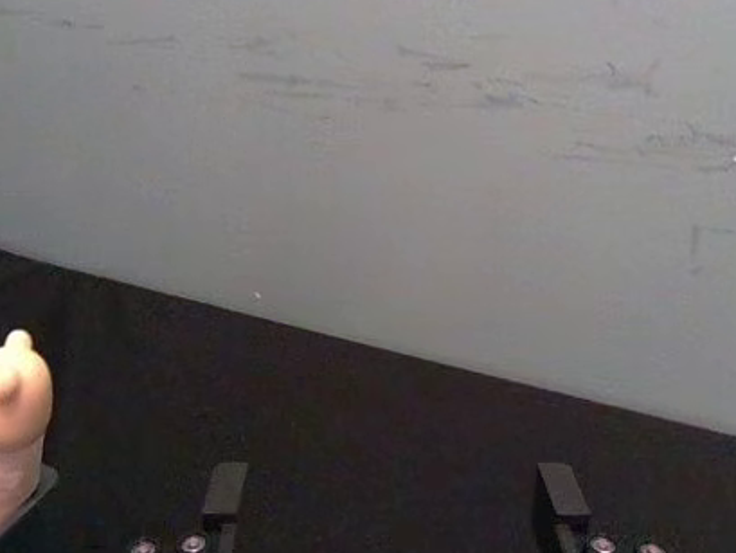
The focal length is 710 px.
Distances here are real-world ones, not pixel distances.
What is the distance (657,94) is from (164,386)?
30.3 centimetres

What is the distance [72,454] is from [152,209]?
184mm

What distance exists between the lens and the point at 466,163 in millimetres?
390

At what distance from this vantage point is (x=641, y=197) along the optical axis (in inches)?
14.42

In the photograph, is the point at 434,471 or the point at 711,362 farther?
the point at 711,362

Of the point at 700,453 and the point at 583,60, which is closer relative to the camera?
the point at 583,60

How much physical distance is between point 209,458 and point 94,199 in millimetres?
228

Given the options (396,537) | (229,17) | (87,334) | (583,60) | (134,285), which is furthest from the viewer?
(134,285)

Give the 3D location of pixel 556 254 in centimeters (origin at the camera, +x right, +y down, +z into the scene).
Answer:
(10.5, -1.2, 39.4)

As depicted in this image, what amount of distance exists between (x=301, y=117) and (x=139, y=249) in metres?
0.165

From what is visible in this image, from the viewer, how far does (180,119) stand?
44.1 centimetres

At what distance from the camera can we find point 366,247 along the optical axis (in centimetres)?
43.3

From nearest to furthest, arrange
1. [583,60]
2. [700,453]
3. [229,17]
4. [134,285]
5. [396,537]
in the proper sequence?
[396,537], [583,60], [700,453], [229,17], [134,285]

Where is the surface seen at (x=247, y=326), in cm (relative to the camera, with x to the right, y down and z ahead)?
(-7.7, 3.2, 45.4)

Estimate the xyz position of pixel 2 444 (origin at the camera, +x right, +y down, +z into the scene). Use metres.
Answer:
(-0.074, 0.034, 0.143)

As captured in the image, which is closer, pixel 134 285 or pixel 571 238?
pixel 571 238

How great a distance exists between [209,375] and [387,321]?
114 mm

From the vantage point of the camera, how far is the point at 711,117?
0.339m

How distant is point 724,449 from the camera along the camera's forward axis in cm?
37.7

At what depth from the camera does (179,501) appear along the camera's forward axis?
0.334 meters

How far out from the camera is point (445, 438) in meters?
0.378

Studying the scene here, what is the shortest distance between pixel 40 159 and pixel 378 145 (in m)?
0.255

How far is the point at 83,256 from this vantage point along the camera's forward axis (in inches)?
20.36
